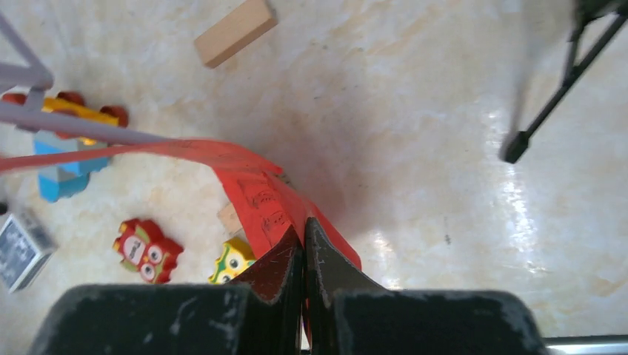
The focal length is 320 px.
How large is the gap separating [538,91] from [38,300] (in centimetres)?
60.2

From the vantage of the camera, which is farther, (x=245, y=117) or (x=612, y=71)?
(x=245, y=117)

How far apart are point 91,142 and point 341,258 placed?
12.30 inches

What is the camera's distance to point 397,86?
247 mm

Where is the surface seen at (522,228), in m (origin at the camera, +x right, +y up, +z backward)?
(0.152, -0.036, -0.232)

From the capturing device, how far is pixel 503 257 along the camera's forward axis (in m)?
0.238

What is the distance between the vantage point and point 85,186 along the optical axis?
1.182 ft

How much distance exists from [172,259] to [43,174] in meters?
0.165

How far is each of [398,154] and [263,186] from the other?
0.113 m

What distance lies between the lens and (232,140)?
29.8 centimetres

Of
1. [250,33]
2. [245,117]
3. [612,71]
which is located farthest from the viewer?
[245,117]

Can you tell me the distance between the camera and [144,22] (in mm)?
314

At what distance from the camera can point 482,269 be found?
0.244 m

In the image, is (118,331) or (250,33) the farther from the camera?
(250,33)

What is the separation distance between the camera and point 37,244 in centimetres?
38.3

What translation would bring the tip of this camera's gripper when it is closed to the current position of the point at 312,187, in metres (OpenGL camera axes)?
(0.002, 0.014, -0.130)

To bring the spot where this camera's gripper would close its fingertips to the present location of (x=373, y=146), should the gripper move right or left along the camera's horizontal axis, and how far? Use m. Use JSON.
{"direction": "right", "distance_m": 0.052}

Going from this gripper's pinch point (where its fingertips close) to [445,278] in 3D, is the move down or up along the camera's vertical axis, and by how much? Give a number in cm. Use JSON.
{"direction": "down", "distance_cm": 5.8}

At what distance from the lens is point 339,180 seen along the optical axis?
270 mm

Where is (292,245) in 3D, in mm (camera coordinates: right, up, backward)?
(-7, -22, -106)

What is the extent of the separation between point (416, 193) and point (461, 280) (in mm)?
77

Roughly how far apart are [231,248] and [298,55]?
0.179 m

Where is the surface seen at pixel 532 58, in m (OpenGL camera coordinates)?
(0.150, 0.084, -0.217)

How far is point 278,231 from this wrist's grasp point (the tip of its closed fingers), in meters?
0.127

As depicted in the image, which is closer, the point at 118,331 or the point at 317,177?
the point at 118,331

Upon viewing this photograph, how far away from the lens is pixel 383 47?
247 mm

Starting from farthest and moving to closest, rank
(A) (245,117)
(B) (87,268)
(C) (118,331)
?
(B) (87,268)
(A) (245,117)
(C) (118,331)
